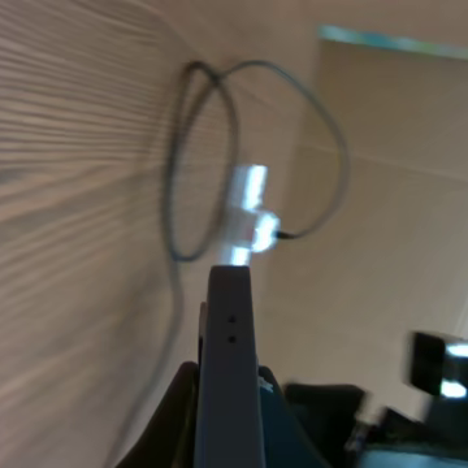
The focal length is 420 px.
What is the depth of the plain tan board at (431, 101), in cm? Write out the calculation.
True size ≈ 20.5 cm
Edges: (420, 169), (438, 59)
Apparent size = √((438 − 420)² + (169 − 59)²) = 111 px
Depth = focal length × true size / apparent size = 420 × 20.5 / 111 = 77.6 cm
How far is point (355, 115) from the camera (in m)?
0.848
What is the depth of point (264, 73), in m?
0.544
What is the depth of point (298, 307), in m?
0.962
